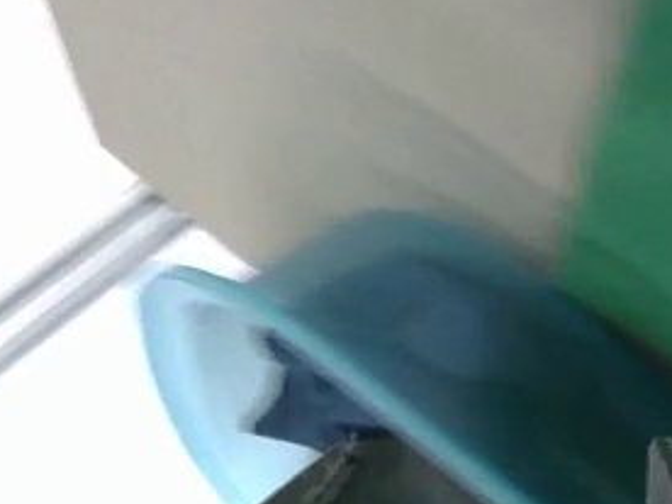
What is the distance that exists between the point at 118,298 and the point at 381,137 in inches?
10.71

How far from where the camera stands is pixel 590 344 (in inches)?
9.99

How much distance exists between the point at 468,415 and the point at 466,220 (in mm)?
73

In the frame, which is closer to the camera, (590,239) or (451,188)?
(590,239)

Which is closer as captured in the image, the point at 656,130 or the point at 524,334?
the point at 656,130

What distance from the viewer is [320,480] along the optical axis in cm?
12.3

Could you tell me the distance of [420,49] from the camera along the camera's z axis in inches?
9.82

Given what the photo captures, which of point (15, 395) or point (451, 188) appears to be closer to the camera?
point (451, 188)

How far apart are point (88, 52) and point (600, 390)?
281mm

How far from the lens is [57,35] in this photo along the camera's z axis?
1.466 ft

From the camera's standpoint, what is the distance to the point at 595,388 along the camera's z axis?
0.795 ft

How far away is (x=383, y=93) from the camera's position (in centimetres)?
27.5

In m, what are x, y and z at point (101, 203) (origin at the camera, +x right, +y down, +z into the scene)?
(-0.120, -0.024, 0.531)

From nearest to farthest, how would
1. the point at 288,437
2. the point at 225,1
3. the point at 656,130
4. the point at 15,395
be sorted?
the point at 656,130 < the point at 225,1 < the point at 288,437 < the point at 15,395

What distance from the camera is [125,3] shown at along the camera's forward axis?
14.58 inches

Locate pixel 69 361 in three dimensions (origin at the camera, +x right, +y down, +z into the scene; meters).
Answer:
(-0.132, 0.057, 0.507)

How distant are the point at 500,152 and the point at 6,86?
0.274 m

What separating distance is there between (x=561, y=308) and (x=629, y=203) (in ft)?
0.163

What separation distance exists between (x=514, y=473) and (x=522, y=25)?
0.102 metres

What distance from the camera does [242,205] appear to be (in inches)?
16.06

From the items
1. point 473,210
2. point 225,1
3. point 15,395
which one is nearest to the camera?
point 473,210

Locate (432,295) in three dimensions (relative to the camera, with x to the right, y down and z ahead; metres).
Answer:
(0.027, 0.012, 0.264)

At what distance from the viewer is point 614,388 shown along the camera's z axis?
0.797 ft
